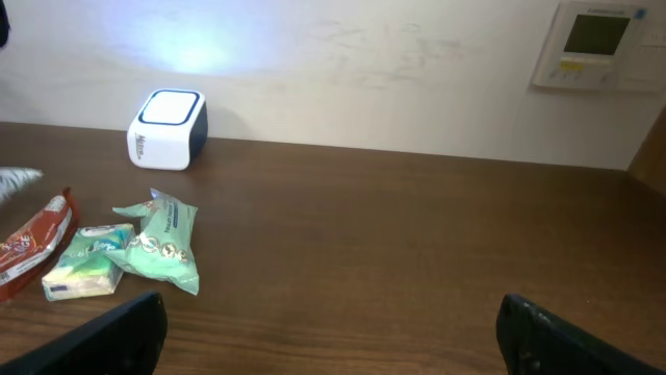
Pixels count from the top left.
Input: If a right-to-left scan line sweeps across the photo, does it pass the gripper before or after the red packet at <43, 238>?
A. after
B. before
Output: B.
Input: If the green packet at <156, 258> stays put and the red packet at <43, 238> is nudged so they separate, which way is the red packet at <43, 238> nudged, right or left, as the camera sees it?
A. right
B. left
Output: B.
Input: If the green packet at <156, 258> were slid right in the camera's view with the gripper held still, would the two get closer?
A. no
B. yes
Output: B.
